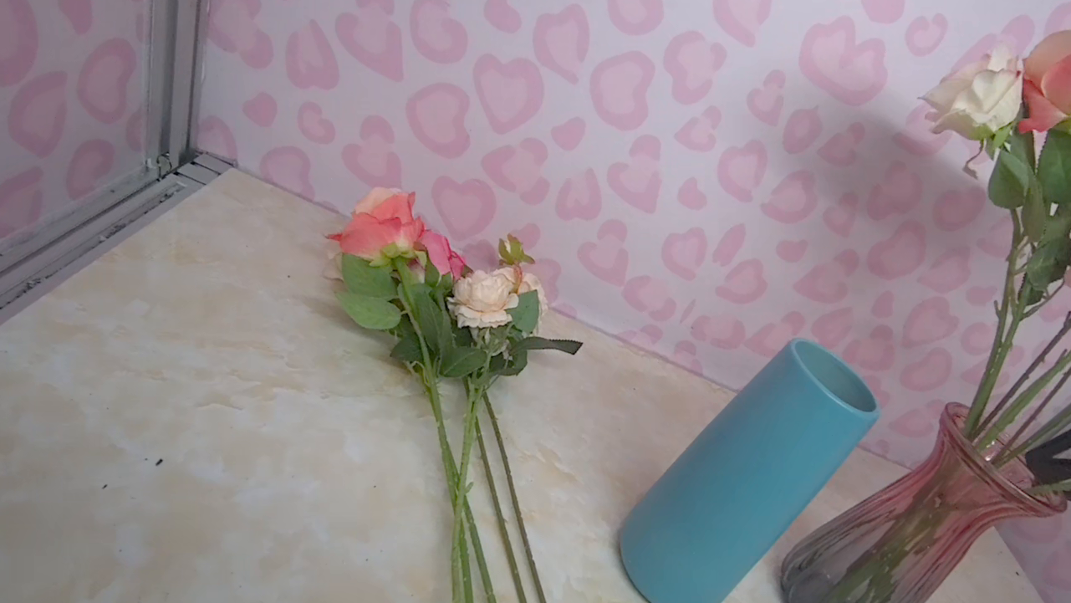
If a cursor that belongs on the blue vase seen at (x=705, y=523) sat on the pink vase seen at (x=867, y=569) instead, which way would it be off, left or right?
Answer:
right
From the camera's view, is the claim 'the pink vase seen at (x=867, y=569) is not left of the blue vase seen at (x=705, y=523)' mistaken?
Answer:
no
